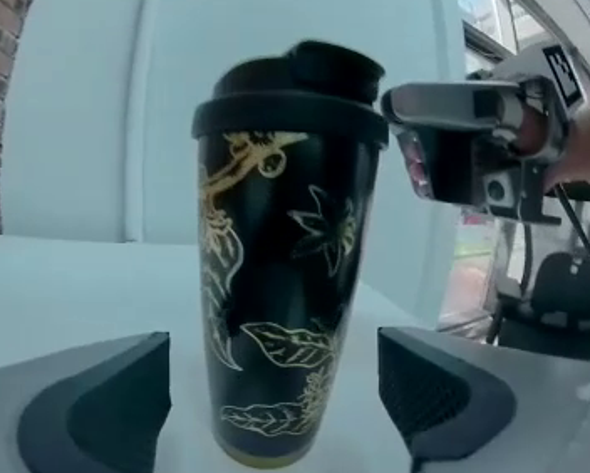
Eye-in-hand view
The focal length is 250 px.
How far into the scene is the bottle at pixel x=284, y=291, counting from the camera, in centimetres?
9.0 centimetres
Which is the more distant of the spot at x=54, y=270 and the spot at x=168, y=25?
the spot at x=168, y=25
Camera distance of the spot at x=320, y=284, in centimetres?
9.2 centimetres
